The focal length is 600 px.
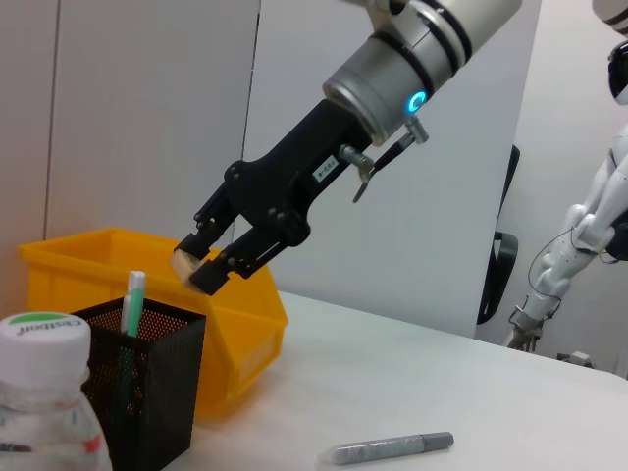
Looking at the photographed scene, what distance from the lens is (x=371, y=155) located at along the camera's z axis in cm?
88.4

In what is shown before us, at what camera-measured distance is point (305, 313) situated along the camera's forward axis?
2.770 feet

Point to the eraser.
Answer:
(189, 265)

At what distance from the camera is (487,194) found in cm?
85.3

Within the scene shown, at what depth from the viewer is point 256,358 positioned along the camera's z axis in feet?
1.796

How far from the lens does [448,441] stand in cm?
52.5

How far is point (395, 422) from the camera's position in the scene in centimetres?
56.4

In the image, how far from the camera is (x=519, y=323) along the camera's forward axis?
6.413 ft

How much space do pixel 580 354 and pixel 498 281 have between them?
39.1 centimetres

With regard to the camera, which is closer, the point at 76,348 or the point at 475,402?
the point at 76,348

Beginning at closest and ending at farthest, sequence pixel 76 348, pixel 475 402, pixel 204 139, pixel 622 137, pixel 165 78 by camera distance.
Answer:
pixel 76 348 → pixel 475 402 → pixel 165 78 → pixel 204 139 → pixel 622 137

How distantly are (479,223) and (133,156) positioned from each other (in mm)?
484

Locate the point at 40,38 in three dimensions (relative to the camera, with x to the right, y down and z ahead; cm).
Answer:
(-23.6, -17.6, 53.4)

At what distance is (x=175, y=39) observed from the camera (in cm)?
71.4

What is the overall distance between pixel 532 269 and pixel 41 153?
1751mm

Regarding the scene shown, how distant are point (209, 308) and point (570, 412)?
415 mm

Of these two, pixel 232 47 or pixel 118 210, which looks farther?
pixel 232 47

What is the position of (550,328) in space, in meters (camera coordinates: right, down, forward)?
(0.924, 0.344, 2.287)
